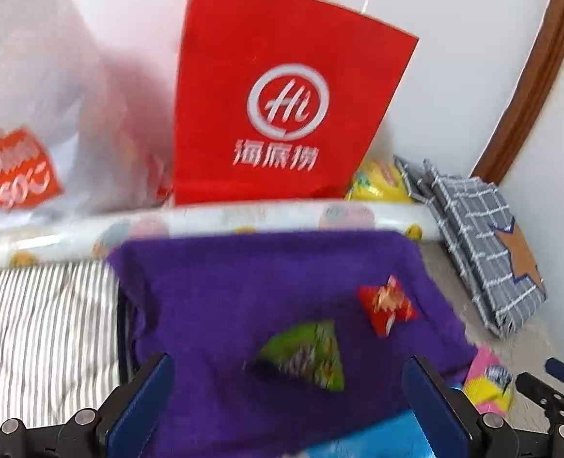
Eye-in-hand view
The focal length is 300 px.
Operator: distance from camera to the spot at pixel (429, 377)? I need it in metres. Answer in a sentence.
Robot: The spot at pixel (429, 377) appears at a camera distance of 0.081 metres.
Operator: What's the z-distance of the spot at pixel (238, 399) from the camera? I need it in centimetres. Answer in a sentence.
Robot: Looking through the camera, the spot at pixel (238, 399) is about 20.3 centimetres away.
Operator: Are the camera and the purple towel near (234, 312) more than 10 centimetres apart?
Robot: yes
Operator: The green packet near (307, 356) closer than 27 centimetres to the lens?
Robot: yes
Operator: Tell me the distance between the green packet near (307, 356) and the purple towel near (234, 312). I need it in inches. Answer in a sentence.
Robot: The 3D distance between the green packet near (307, 356) and the purple towel near (234, 312) comes to 3.5 inches.
